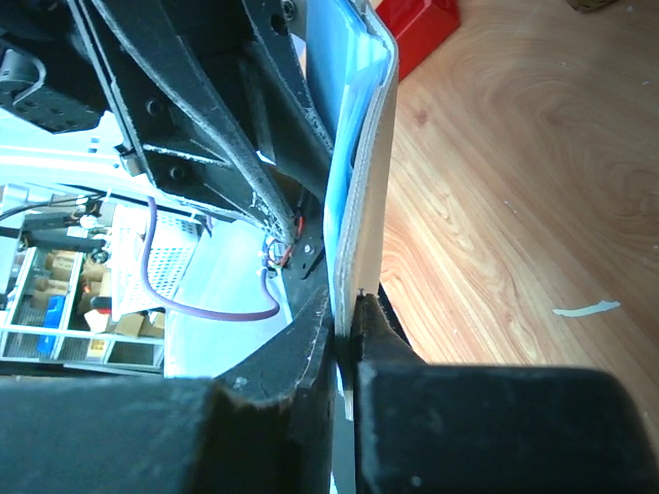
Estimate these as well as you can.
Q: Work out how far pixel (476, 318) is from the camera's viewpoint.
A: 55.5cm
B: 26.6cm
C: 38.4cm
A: B
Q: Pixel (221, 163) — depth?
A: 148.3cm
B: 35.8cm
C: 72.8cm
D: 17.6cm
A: D
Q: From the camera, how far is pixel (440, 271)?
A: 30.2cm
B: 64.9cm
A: A
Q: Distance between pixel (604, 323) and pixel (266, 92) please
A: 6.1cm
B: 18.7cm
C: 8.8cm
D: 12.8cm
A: B
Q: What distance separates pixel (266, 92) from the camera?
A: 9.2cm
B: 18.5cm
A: B
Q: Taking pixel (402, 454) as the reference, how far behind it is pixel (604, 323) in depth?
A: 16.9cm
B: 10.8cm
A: A
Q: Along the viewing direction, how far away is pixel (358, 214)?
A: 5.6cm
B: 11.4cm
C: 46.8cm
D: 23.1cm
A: B
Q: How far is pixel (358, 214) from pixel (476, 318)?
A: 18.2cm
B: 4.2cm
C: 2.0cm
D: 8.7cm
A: A
